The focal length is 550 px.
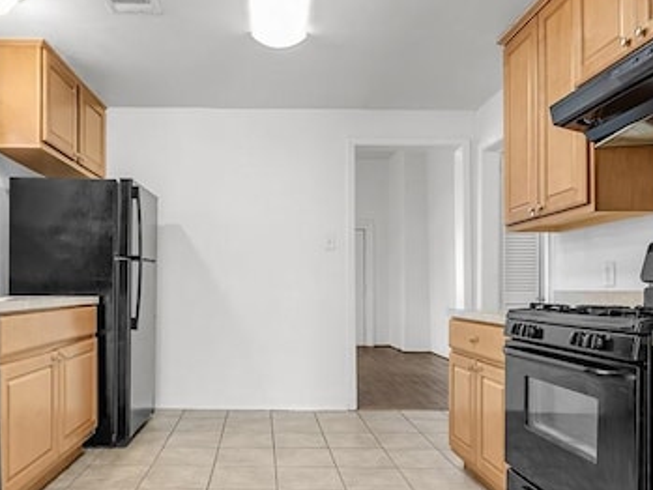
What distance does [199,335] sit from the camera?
448 cm

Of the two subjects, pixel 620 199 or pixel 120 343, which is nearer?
pixel 620 199

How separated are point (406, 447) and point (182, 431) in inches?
60.9

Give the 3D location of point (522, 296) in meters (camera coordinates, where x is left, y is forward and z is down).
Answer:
(-2.15, 6.29, 0.59)

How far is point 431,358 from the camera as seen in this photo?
757 cm

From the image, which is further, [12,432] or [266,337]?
[266,337]

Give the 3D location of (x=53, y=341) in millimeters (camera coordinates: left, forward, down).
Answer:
(1403, 2700, 496)

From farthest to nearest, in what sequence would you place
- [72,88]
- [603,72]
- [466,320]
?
1. [72,88]
2. [466,320]
3. [603,72]

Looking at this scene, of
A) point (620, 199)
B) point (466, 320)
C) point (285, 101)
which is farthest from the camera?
point (285, 101)

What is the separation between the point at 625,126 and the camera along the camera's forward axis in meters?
2.19

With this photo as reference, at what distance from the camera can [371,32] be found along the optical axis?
10.9 ft

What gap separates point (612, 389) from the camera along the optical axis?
1638 mm

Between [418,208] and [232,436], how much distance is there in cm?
552

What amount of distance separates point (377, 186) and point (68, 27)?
6.37m

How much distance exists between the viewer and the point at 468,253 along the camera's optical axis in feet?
15.5

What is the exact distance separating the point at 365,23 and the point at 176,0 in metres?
1.04

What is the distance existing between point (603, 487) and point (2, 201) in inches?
139

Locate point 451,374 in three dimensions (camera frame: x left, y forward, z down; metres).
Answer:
(-0.71, 3.20, 0.76)

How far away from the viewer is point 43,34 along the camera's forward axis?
10.5 feet

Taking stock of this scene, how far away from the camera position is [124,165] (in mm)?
4520

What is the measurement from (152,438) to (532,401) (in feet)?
8.14

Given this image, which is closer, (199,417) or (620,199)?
(620,199)

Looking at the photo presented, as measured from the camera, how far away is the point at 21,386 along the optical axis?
2.33 m
